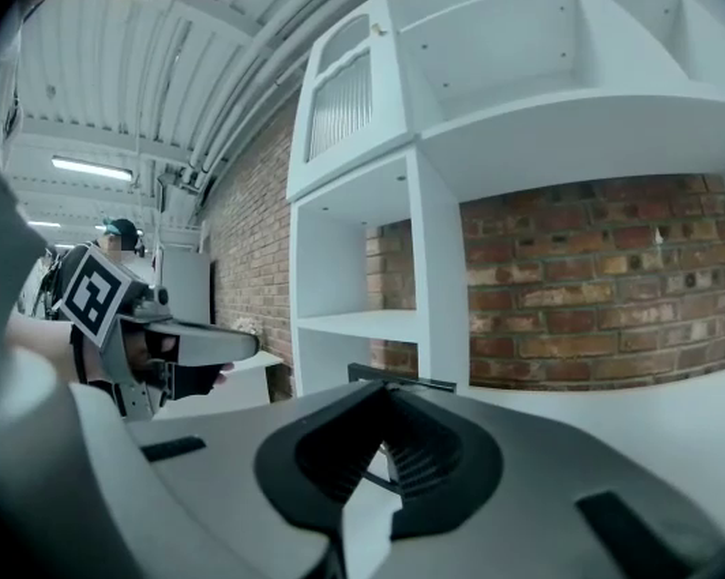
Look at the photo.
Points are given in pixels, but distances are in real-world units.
(1) What's the as-the-crow-flies distance from point (518,235) to point (247,286)?
Solution: Approx. 1541 mm
(2) Distance between point (240,279) and point (269,210) please
Solution: Approx. 618 mm
(3) does the camera sit more than 200 mm from point (481,256)
Answer yes or no.
Solution: Yes
(4) Is point (532,183) at a shallower depth than point (269,210)? Answer yes or no.
Solution: Yes
